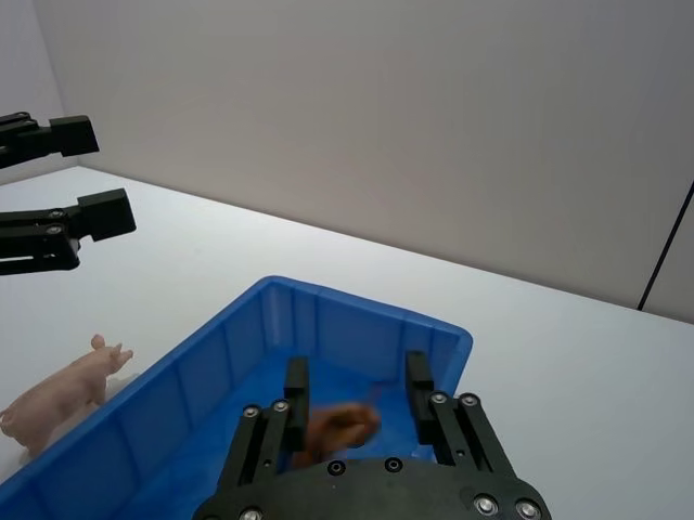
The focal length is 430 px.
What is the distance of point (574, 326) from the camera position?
424 mm

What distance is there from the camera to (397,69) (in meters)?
0.478

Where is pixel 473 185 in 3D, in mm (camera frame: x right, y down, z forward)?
(148, -87, 494)

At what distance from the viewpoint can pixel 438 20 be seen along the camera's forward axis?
1.437ft

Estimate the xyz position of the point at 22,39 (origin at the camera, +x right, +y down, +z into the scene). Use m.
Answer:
(-0.528, -0.362, 0.693)

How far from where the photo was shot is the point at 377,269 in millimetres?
515

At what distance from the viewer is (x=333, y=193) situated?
0.585 m

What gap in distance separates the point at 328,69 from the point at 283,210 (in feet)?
0.693

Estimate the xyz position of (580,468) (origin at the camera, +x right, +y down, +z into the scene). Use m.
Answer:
(0.165, 0.146, 0.296)

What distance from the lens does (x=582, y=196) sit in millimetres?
444

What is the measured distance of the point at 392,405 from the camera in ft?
1.099

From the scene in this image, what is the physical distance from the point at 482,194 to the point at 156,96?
0.512m

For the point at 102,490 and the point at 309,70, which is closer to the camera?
the point at 102,490

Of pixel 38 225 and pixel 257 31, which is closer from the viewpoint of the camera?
pixel 38 225

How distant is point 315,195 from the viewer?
60.2 centimetres

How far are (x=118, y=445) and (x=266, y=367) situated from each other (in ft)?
0.440

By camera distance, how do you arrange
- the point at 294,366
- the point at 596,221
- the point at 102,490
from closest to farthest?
the point at 294,366 → the point at 102,490 → the point at 596,221

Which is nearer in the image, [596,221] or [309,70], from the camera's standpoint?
[596,221]

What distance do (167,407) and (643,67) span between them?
18.85 inches

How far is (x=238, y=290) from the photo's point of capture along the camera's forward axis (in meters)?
0.475

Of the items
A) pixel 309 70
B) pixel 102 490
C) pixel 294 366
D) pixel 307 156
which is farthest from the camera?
pixel 307 156

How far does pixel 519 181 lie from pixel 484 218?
59mm

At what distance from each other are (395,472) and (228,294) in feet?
1.299
